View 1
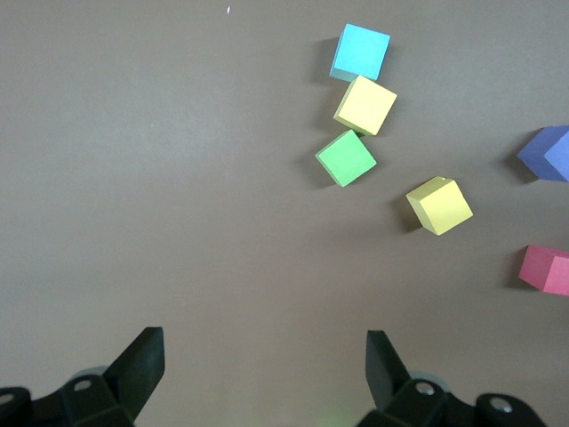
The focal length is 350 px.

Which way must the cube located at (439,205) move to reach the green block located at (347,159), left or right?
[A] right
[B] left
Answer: B
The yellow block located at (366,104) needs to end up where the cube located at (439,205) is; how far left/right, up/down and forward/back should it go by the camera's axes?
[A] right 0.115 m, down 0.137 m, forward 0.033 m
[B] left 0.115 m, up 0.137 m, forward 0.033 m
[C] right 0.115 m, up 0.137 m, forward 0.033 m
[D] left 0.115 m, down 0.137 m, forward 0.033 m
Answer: A
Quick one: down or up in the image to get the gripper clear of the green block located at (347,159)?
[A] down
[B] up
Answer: A
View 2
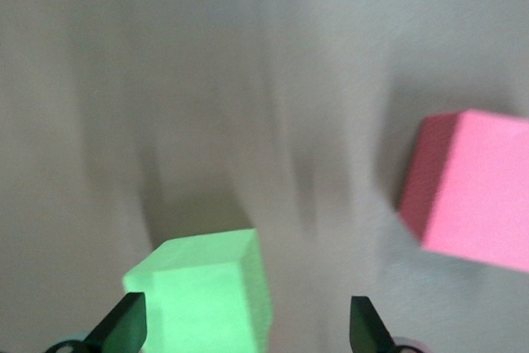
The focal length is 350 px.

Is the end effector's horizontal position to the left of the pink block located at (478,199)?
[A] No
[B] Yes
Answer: B
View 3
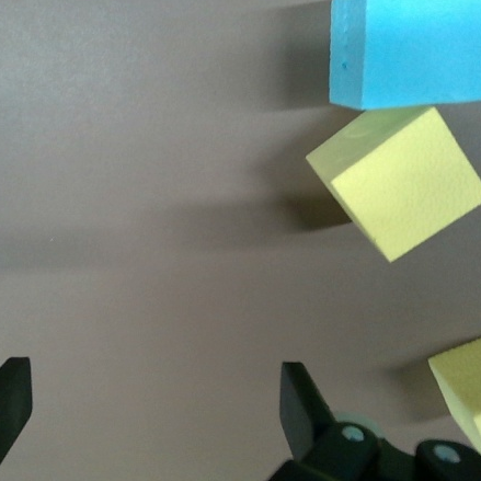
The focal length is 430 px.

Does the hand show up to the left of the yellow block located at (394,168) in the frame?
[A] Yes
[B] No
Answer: A
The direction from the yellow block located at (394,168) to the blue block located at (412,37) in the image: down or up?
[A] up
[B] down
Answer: A
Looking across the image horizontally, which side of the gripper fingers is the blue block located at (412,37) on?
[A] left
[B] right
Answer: B
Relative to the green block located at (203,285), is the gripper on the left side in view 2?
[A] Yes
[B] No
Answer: B
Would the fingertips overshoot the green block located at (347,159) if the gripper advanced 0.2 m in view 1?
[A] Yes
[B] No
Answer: B
